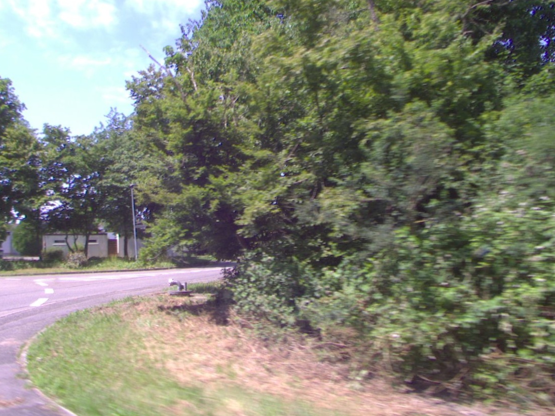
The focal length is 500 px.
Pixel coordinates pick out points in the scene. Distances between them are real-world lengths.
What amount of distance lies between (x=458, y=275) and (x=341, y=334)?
194cm

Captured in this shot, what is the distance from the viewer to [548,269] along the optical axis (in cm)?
639

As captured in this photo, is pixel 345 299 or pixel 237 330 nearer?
pixel 345 299

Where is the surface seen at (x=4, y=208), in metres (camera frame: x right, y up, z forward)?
(-19.54, 0.04, 33.47)

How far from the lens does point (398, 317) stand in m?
6.98

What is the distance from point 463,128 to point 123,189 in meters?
27.7

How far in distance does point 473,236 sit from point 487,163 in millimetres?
2596

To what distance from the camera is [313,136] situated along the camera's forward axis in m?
10.7

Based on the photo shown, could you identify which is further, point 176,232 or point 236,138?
point 236,138

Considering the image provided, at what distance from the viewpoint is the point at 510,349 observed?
6.84 m

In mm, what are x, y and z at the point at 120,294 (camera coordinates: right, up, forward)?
(-4411, -2305, 13388)

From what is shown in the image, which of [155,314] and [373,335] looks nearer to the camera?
[373,335]

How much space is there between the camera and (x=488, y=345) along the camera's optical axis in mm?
6872

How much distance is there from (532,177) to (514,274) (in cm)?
135

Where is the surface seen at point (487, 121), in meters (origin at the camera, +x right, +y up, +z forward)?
(3.31, 1.31, 8.67)

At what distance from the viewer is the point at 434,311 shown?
6750 mm

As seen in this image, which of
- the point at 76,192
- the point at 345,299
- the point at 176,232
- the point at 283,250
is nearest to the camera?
the point at 345,299

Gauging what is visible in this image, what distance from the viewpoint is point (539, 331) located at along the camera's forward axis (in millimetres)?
6175

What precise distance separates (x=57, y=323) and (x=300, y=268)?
4.48 meters

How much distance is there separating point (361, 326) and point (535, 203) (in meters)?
2.75

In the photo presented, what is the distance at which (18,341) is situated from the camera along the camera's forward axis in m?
6.64

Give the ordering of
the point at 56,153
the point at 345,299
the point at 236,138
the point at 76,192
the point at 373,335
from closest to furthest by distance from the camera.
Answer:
the point at 373,335
the point at 345,299
the point at 236,138
the point at 56,153
the point at 76,192

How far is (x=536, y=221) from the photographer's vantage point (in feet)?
23.1
